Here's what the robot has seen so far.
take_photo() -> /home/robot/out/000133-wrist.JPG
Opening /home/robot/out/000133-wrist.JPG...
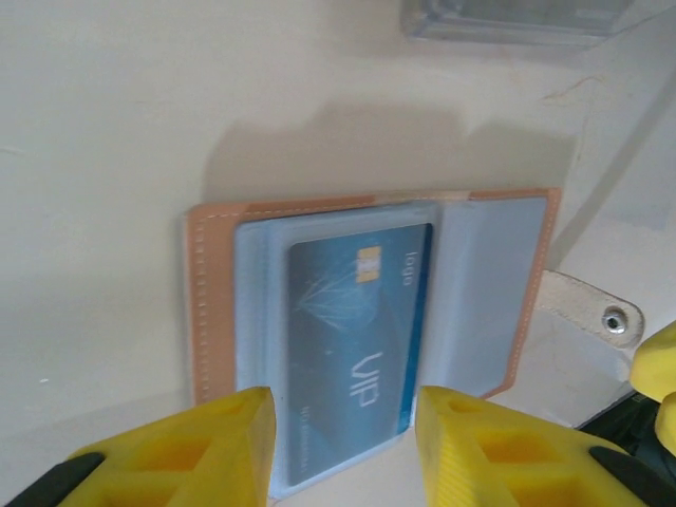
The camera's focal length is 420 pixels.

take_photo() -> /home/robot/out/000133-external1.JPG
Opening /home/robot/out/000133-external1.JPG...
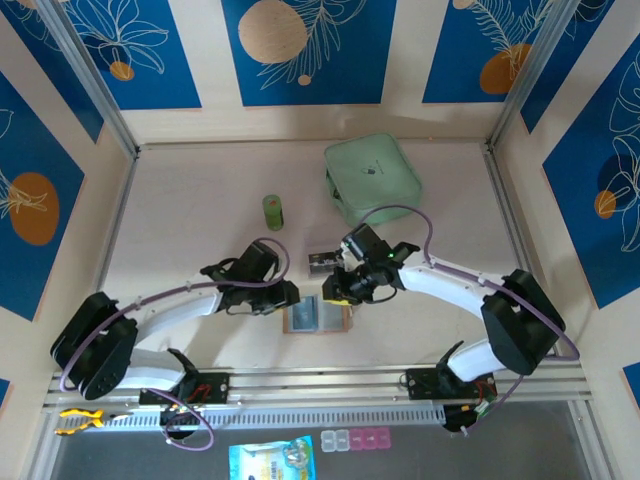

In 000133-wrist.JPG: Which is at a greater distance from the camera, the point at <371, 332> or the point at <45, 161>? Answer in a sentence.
That would be the point at <371, 332>.
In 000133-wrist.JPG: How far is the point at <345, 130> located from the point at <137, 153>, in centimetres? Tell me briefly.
~5.7 cm
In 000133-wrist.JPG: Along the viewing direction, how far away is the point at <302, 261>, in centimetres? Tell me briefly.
About 11.2 cm from the camera.
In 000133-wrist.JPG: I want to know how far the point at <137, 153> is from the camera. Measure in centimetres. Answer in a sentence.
It's roughly 9.5 cm from the lens.
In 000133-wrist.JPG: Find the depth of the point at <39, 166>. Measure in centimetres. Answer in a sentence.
The depth is 8.5 cm.
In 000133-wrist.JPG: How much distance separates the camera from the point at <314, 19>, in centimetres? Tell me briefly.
Roughly 10.7 cm.
